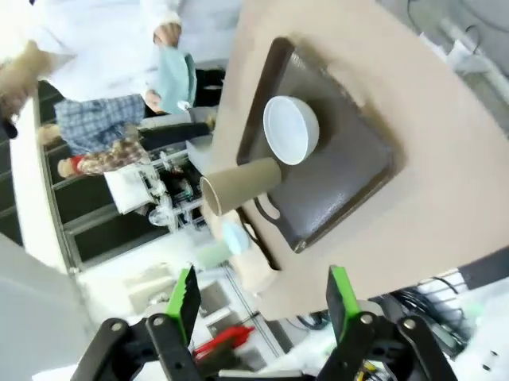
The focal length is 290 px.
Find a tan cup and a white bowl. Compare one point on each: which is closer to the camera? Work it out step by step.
Tan cup: at (238, 184), depth: about 56.0 cm
White bowl: at (289, 129), depth: about 50.0 cm
Compare the depths: 50.0 < 56.0
Answer: white bowl
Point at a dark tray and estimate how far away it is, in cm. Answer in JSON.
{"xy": [349, 179], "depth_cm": 45.5}
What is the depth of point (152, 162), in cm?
339.9
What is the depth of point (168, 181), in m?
3.367
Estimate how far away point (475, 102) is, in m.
0.236
